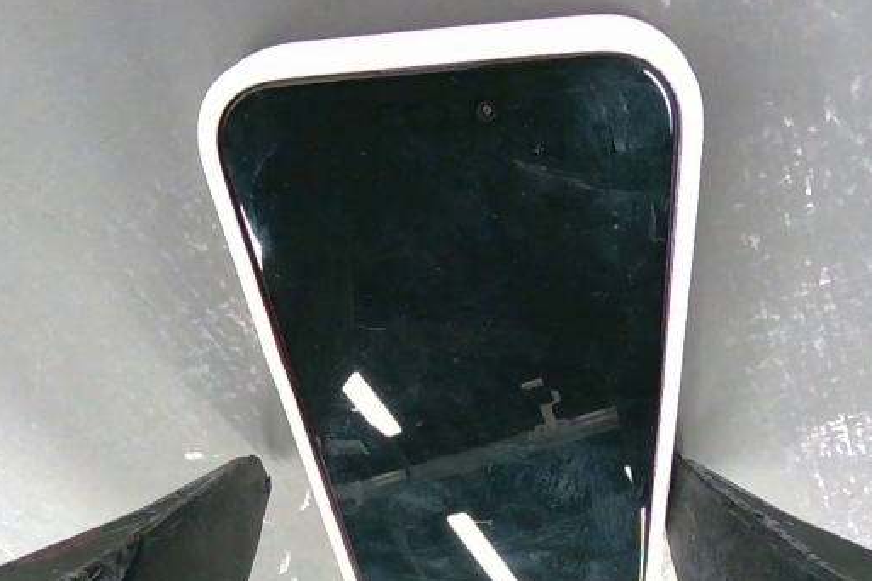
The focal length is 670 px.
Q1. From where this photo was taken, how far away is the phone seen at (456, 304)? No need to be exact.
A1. 0.12 m

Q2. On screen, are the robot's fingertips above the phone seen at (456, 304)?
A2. no

